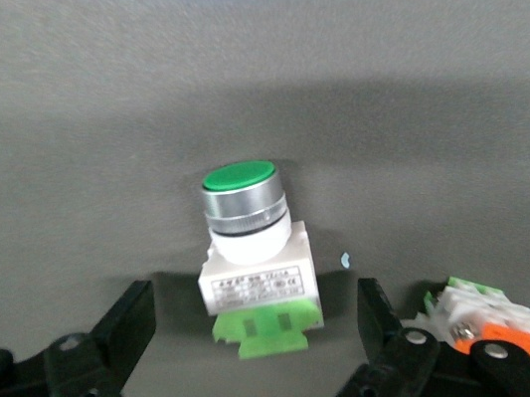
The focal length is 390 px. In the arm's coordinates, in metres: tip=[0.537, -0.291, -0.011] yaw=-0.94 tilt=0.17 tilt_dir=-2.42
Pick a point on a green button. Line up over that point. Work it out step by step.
Green button: pixel (240, 175)
Where the gripper would land: (257, 308)
Error right in the image: about -0.003 m
Error up in the image: about 0.065 m
Image right, in the arm's axes = (cos(yaw), sin(yaw)) = (cos(-0.94), sin(-0.94)) = (0.590, -0.808)
Image up, in the arm's axes = (-sin(yaw), cos(yaw)) = (0.808, 0.590)
Move = error right * image right + error up * image up = -0.003 * (0.590, -0.808) + 0.065 * (0.808, 0.590) = (0.051, 0.041) m
New position = tip + move = (0.537, -0.291) + (0.051, 0.041) = (0.588, -0.250) m
Distance to move = sqrt(0.051^2 + 0.041^2) = 0.065 m
Lined up already (within 0.02 m)? 0.065 >= 0.02, so no
